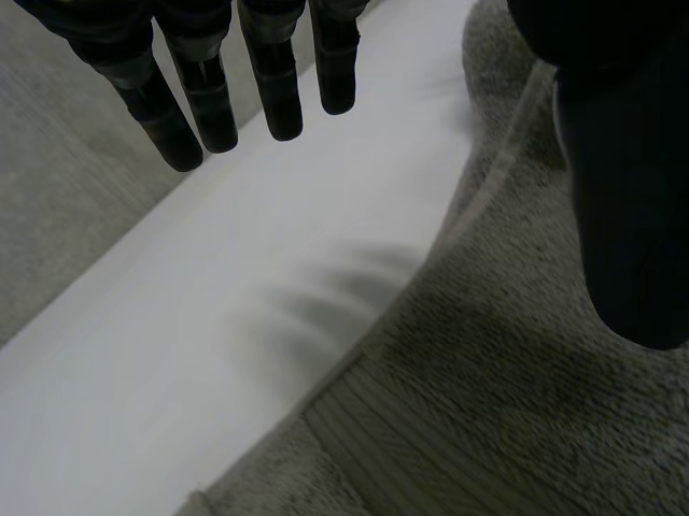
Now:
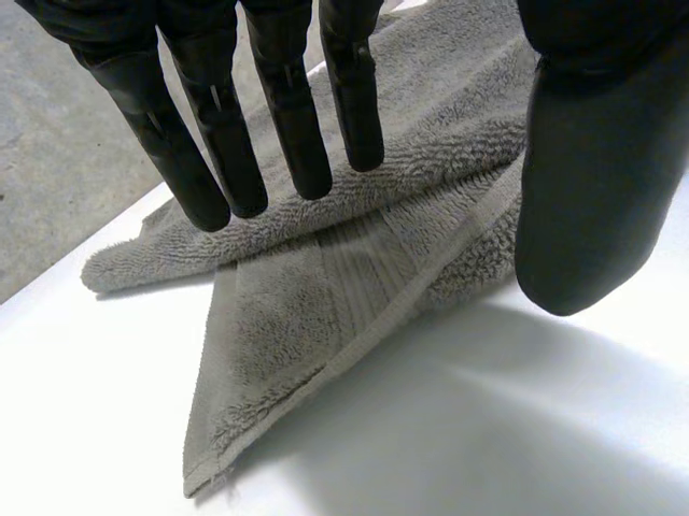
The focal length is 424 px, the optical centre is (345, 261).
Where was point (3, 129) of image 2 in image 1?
out of view
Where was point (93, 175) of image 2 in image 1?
[49, 239]
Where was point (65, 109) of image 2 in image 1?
[12, 175]
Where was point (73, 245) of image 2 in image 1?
[35, 312]
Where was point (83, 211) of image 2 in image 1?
[42, 276]
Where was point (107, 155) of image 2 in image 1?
[62, 216]
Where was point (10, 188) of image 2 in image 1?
out of view
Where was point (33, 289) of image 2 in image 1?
out of view
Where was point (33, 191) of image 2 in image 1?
out of view
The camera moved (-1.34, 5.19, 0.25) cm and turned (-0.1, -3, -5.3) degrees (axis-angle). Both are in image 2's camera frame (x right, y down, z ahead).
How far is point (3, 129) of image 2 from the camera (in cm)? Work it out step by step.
Match in image 1: out of view, so can't triangulate
Estimated depth ≈ 50.9 cm
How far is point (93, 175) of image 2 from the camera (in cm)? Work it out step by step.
Match in image 1: (49, 239)
Lens distortion: small
Without the rotation = (49, 239) rotated by (0.1, 3, 5.3) degrees = (84, 214)
Parallax in y = 214 - 175 = 39 px
Pixels from centre = 214 - 261 = -47 px
Depth = (focal length × move down - pixels from centre × move ahead) / parallax = (424 × 5.19 - (-47) × 0.25) / 39 = (2200.56 - (-11.75)) / 39 = 2212.31 / 39 = 56.7 cm
